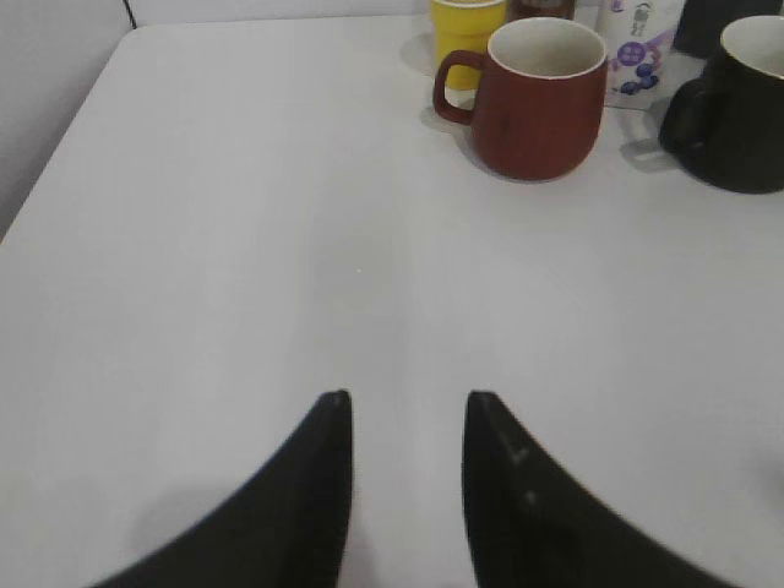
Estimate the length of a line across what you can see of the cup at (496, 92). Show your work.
Real size ≈ 12.5 cm
Edges: (435, 85), (602, 106)
Apparent size = √((602 - 435)² + (106 - 85)²) = 168 px
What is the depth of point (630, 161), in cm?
44.0
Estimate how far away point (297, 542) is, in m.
0.069
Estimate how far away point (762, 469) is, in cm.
28.6
